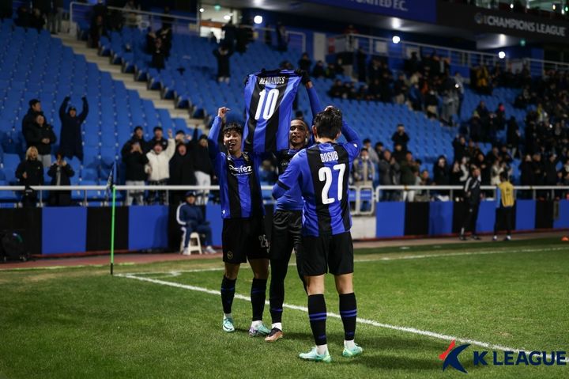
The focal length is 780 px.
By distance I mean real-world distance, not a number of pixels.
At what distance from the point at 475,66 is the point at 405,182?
1883cm

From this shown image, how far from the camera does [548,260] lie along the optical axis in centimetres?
1510

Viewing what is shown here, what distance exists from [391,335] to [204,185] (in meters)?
10.9

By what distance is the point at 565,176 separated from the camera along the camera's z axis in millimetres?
27469

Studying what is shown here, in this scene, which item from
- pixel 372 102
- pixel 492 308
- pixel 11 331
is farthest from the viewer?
pixel 372 102

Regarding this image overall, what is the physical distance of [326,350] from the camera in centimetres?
676

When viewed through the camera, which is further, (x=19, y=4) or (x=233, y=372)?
(x=19, y=4)

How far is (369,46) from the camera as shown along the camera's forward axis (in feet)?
113

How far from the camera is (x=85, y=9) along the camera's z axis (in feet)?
86.3

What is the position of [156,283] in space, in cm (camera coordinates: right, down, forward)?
(-195, 143, 1180)

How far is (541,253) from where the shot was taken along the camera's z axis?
54.9 ft

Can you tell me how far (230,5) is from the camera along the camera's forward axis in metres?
32.5

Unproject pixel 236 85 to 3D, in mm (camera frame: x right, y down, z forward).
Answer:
(-1575, -3436, 25656)

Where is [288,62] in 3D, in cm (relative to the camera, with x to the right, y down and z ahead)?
(15, -422, 2598)

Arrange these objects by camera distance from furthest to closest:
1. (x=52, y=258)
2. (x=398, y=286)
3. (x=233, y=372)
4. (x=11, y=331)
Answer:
1. (x=52, y=258)
2. (x=398, y=286)
3. (x=11, y=331)
4. (x=233, y=372)

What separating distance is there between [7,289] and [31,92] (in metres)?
10.5

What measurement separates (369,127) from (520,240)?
773 centimetres

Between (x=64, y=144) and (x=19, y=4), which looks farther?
(x=19, y=4)

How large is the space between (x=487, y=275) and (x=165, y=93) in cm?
1381

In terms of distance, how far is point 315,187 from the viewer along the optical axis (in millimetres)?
6859

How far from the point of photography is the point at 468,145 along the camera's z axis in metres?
27.3

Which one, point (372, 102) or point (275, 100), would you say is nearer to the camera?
point (275, 100)

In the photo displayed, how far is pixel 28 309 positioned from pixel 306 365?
420 cm
